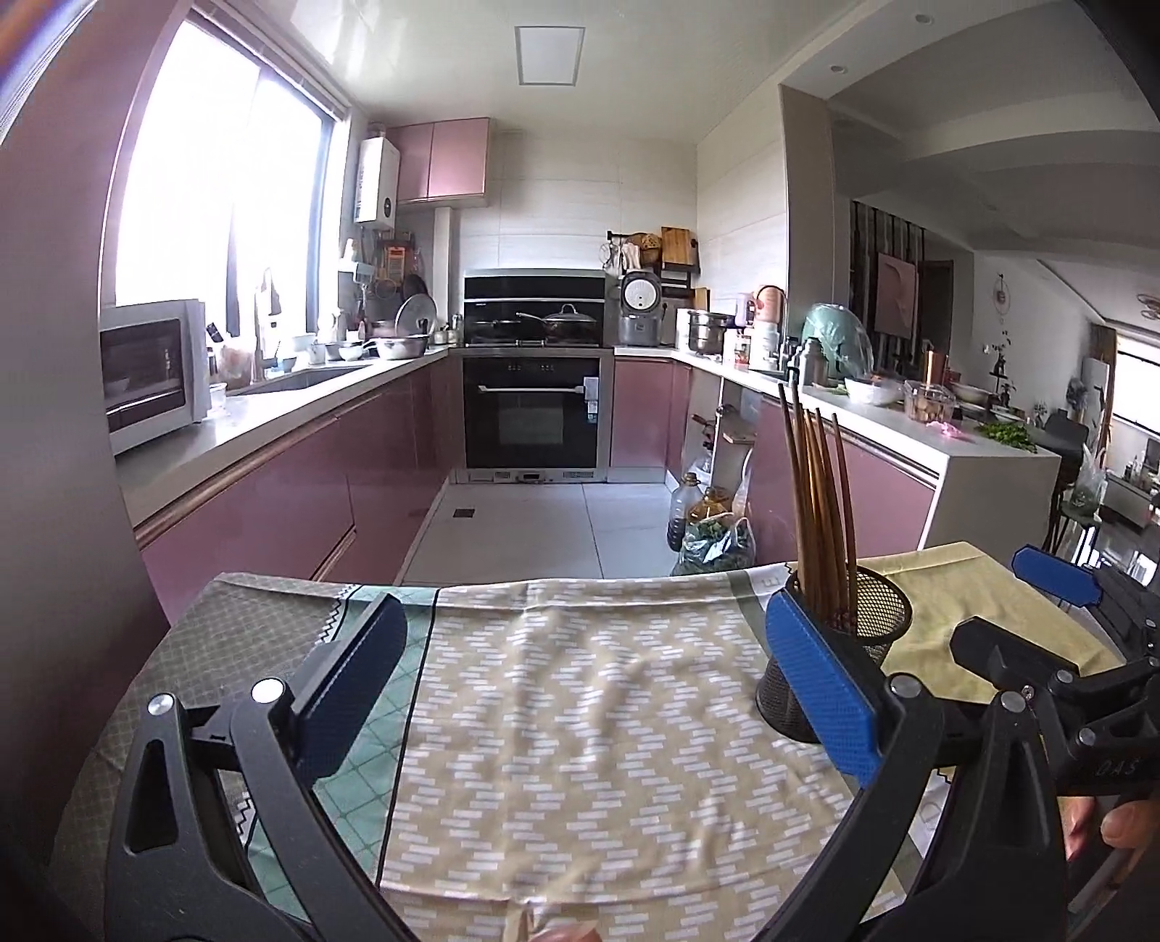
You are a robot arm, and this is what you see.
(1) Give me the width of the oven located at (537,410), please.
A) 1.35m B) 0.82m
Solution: B) 0.82m
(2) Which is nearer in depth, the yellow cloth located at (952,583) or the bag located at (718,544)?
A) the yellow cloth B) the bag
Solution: A) the yellow cloth
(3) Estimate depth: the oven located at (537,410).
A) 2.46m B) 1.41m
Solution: A) 2.46m
